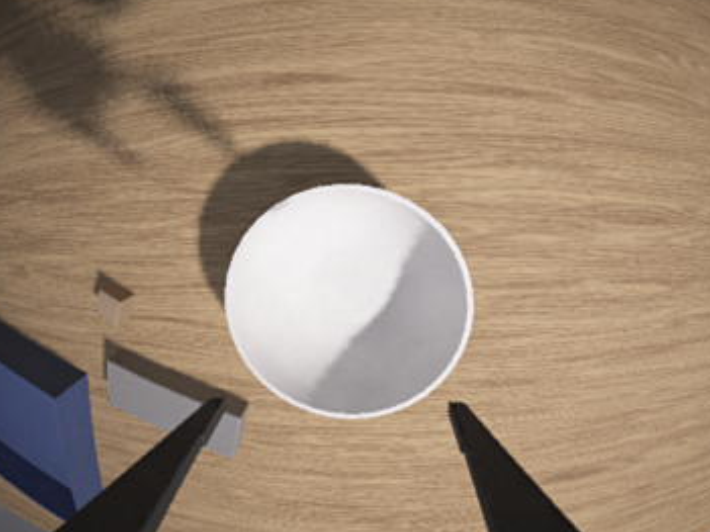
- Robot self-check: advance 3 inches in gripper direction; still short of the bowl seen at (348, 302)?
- yes
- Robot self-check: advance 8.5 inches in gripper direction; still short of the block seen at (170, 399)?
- no
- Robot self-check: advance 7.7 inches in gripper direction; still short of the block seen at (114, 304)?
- no
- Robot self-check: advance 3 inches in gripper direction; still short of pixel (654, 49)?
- yes
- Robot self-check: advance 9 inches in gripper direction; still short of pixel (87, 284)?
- no
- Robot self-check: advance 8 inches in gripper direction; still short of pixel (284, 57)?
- no
